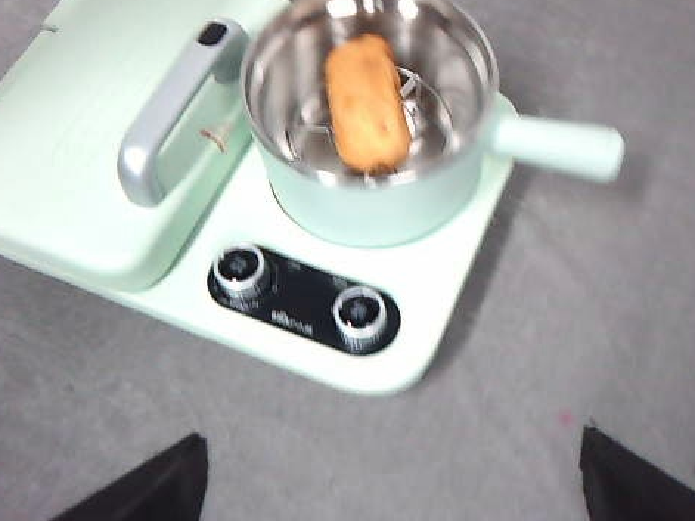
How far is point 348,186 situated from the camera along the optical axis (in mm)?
388

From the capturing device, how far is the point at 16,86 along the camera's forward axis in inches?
19.68

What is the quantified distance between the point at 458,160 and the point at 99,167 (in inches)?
9.45

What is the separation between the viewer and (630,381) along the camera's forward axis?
1.497 ft

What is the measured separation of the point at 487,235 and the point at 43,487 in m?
0.364

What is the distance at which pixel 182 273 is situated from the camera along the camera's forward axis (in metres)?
0.461

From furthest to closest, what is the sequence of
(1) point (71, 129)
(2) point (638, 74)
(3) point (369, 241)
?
(2) point (638, 74)
(1) point (71, 129)
(3) point (369, 241)

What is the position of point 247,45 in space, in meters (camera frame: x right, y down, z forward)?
(-0.069, -0.149, 0.478)

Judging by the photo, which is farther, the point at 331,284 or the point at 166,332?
the point at 166,332

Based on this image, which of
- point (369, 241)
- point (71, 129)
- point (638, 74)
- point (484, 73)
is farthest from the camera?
point (638, 74)

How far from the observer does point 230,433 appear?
464 millimetres

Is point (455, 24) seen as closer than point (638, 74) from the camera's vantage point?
Yes

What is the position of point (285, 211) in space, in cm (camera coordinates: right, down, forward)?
(-4.3, -3.4, 47.4)

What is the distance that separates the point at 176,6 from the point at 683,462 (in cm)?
48.8

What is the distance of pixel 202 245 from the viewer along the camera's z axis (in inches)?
18.47

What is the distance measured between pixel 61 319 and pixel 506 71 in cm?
41.8

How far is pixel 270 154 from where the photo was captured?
1.314ft

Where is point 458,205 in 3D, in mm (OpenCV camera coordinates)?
(76, -37, 452)

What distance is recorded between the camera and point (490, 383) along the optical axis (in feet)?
1.524

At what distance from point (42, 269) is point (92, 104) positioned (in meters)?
0.121

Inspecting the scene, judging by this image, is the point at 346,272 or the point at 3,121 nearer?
the point at 346,272

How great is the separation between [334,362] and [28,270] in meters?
0.265

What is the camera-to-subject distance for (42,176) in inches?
18.21
